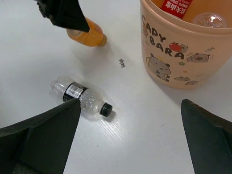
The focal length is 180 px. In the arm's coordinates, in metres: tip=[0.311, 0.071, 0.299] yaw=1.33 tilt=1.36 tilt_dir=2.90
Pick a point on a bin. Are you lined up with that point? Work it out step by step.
Bin: pixel (177, 59)
Spot straight below the gripper: (132, 146)
Offset right in the image ≈ 0.084 m
Offset up in the image ≈ 0.137 m
Image right, in the arm's axes = (cos(yaw), sin(yaw)) = (cos(1.33), sin(1.33)) = (0.238, 0.971)
Image up, in the arm's axes = (-sin(yaw), cos(yaw)) = (-0.971, 0.238)
Move = offset right × image right + offset up × image up = 0.084 × (0.238, 0.971) + 0.137 × (-0.971, 0.238) = (-0.113, 0.114) m
New position = tip + move = (0.311, 0.071) + (-0.113, 0.114) = (0.198, 0.185) m
Length of the move = √((-0.113)² + 0.114²) = 0.161 m
Lined up (within 0.02 m)? 0.161 ≥ 0.02, so no
